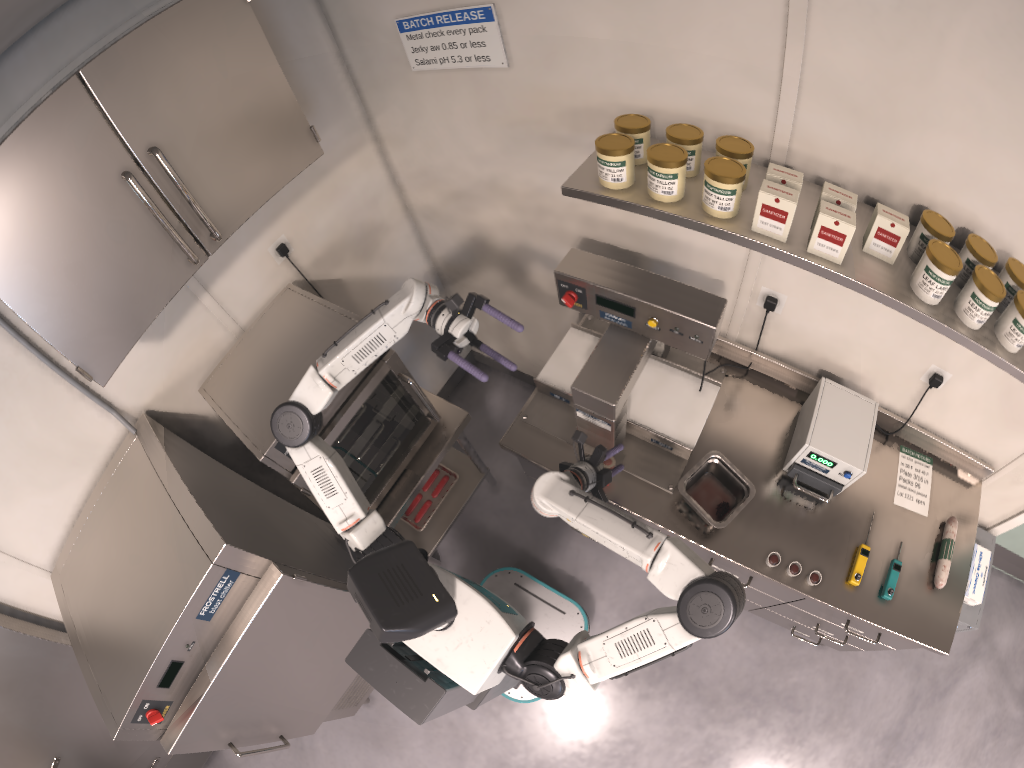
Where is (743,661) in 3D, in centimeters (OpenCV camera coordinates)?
(103.4, 123.9, 153.0)

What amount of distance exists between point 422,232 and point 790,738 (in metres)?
2.846

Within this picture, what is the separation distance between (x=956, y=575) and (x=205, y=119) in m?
2.333

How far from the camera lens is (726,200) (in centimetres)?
68.1

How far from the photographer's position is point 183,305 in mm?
1094

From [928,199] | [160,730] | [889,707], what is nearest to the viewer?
[928,199]

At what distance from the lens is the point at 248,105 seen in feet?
2.445

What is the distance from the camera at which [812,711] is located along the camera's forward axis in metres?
1.299

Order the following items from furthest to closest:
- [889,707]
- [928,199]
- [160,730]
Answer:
1. [889,707]
2. [160,730]
3. [928,199]

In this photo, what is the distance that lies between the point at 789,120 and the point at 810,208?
0.188 meters

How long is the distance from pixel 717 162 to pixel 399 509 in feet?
4.510

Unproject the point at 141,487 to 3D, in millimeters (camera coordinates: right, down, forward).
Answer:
(-1011, 283, 896)

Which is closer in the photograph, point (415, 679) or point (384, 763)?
point (415, 679)

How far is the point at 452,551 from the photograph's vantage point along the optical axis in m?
2.092

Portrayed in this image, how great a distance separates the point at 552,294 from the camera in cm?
169.2

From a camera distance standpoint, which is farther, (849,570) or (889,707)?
(889,707)

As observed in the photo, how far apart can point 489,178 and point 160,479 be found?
1330mm

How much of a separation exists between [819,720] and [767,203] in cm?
217.2

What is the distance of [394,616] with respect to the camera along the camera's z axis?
0.542 metres

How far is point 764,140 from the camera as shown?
2.428 ft

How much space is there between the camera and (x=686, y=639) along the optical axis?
2.014ft

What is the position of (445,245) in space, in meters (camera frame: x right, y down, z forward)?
(-0.285, -0.593, 1.829)

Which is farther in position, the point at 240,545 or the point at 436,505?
the point at 436,505
